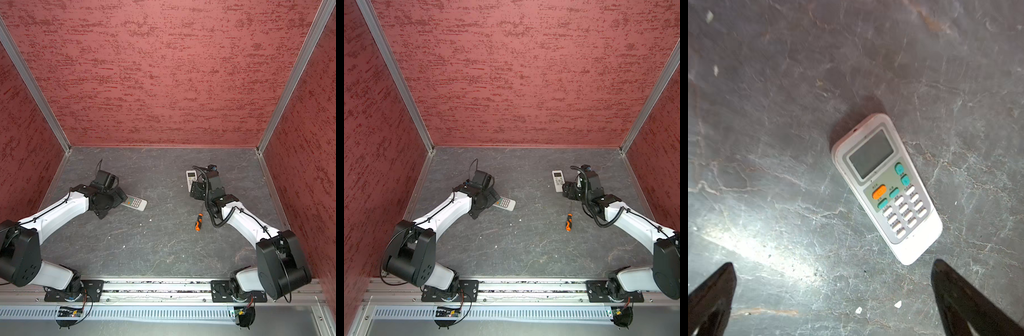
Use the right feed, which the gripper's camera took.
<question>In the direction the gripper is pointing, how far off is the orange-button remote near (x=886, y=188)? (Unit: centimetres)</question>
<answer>7.7</answer>
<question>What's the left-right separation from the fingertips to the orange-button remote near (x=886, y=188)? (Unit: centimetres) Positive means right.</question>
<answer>+4.7</answer>
